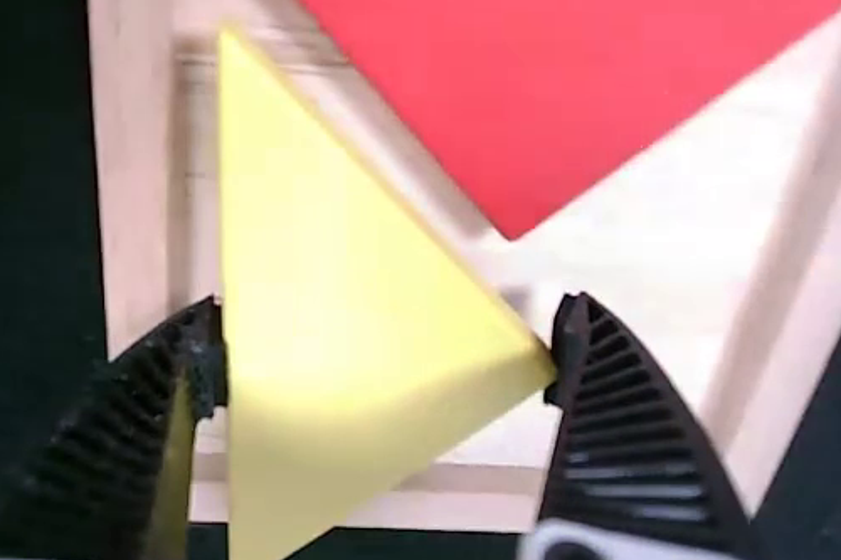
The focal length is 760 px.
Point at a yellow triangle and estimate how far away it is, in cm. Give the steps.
Location: (337, 382)
Endpoints: (223, 307), (502, 298)
Size in pixels = √((502 - 223)² + (307 - 298)²) = 279 px
Actual size ≈ 4.3 cm
Distance from the camera = focal length × actual size / size in pixels = 760 × 4.3 / 279 = 11.7 cm
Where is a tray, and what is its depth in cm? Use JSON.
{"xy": [126, 78], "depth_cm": 11.6}
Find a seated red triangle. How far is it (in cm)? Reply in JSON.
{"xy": [522, 12], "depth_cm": 11.4}
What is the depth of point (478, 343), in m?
0.119
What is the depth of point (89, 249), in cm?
13.4
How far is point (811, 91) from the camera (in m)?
0.126
